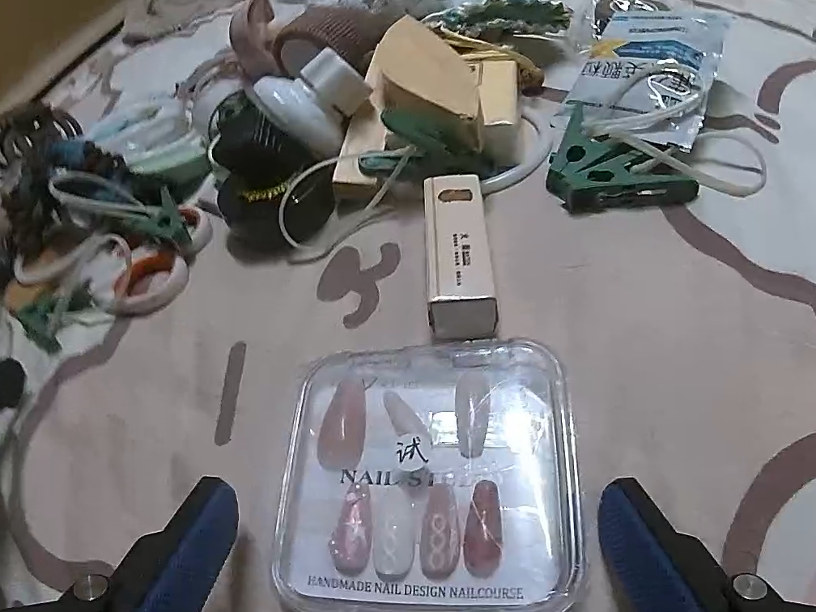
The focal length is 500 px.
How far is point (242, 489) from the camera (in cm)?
13.3
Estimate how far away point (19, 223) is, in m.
0.22
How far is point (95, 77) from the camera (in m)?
0.37
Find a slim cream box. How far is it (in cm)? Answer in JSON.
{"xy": [461, 253], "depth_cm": 14.3}
